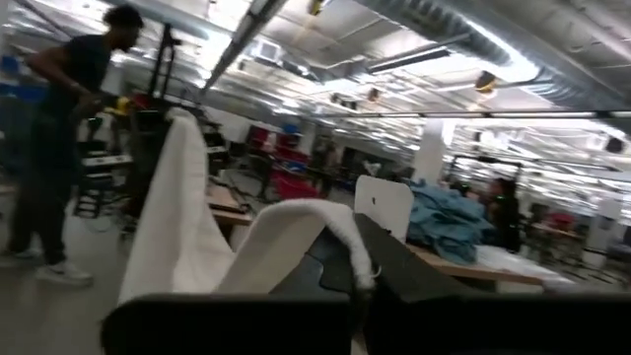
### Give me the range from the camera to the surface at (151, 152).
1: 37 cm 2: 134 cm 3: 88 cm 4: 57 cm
1: 37 cm

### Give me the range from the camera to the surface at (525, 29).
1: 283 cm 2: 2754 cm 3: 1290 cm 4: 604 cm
1: 283 cm

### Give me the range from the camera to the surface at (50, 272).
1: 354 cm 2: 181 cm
2: 181 cm

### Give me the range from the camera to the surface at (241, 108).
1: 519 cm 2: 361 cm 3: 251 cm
1: 519 cm

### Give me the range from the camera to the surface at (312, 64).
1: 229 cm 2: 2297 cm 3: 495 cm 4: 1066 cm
3: 495 cm

